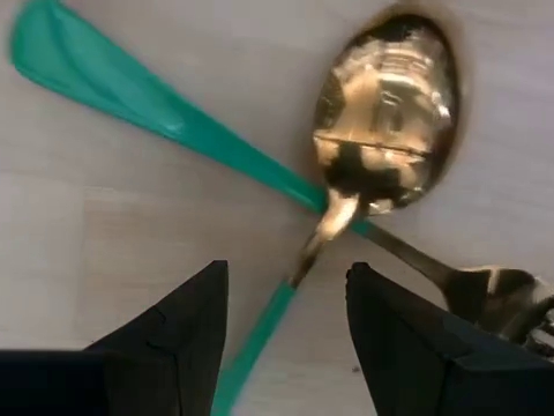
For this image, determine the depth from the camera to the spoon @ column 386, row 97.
The range from the camera to the spoon @ column 386, row 97 is 9.8 centimeters.
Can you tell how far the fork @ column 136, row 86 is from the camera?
Measured from the camera, the fork @ column 136, row 86 is 9.9 centimeters away.
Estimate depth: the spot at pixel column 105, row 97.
The depth of the spot at pixel column 105, row 97 is 9.8 centimeters.
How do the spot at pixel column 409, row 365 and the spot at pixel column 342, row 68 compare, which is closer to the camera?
When the spot at pixel column 409, row 365 and the spot at pixel column 342, row 68 are compared by distance to the camera, the closer is the spot at pixel column 409, row 365.
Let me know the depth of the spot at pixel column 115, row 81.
The spot at pixel column 115, row 81 appears at a camera distance of 9.8 centimeters.
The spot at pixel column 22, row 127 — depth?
The distance from the camera to the spot at pixel column 22, row 127 is 10.0 centimeters.
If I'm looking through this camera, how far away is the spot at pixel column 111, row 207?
The camera sees the spot at pixel column 111, row 207 at a depth of 10.6 centimeters.
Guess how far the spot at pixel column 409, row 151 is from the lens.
The range from the camera to the spot at pixel column 409, row 151 is 9.9 centimeters.
